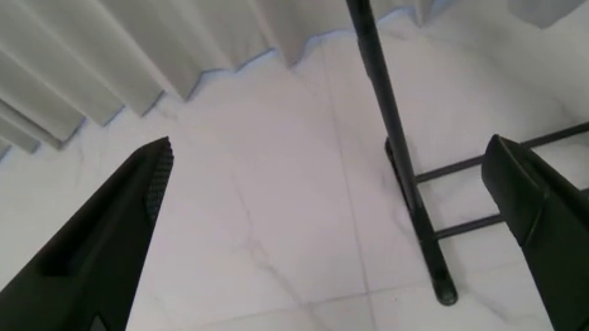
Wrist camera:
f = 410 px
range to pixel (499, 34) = 108.5cm
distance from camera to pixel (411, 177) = 74.8cm
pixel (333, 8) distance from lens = 121.6cm
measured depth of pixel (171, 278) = 104.1cm
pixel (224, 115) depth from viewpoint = 127.1cm
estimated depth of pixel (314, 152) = 108.6cm
